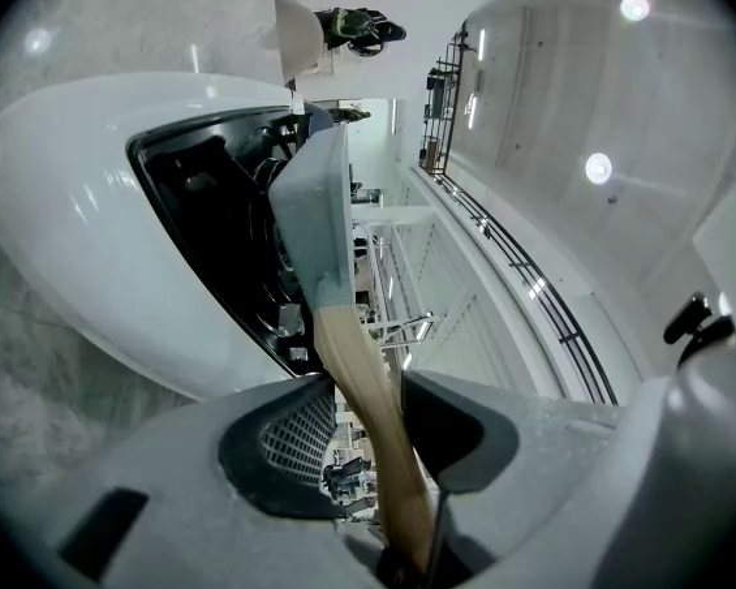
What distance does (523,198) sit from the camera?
3868 mm

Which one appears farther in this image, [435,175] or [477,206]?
[435,175]

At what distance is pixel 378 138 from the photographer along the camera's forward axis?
4.74 metres

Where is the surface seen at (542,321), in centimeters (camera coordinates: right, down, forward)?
(184.3, 32.1, 168.4)

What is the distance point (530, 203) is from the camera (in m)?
3.67

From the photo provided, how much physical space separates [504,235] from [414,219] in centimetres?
174.5

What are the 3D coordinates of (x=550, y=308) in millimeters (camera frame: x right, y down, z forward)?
(2451, 236, 2094)

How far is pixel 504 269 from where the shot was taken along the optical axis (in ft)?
7.06

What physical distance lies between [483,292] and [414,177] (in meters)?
3.53

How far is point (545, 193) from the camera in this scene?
3.24 meters

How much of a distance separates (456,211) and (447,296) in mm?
1548

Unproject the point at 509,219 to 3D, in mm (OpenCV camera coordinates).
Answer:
(3749, -1913, 4275)

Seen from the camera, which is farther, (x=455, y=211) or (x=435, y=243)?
(x=435, y=243)

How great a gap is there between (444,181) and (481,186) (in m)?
1.42

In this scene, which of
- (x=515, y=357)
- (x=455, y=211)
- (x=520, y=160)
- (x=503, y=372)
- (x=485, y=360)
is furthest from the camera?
(x=520, y=160)

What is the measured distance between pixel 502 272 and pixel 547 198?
3.26 meters

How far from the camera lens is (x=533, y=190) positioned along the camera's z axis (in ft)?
11.61

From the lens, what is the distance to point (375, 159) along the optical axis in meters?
5.32

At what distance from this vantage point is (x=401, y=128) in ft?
12.70

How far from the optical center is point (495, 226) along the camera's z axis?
334.0 cm

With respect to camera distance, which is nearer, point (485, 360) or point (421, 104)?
point (485, 360)

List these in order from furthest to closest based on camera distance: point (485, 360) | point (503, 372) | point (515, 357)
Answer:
point (485, 360), point (503, 372), point (515, 357)

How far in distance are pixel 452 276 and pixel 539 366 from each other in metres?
2.06
